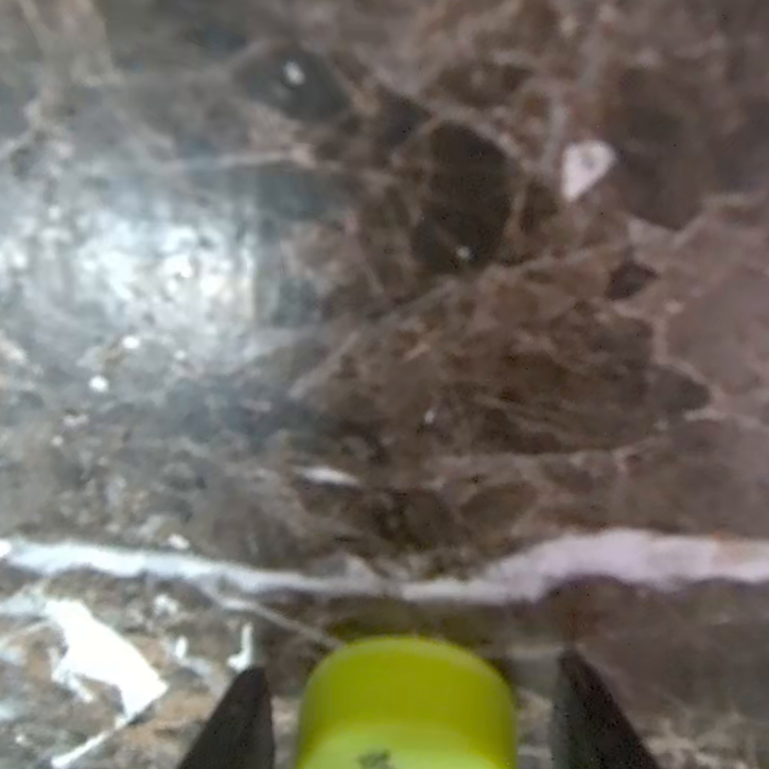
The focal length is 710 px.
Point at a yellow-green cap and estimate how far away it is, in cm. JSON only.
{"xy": [405, 734], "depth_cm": 8.7}
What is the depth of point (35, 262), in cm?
7.2
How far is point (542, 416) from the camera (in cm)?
7.6
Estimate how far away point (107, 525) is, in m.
0.088
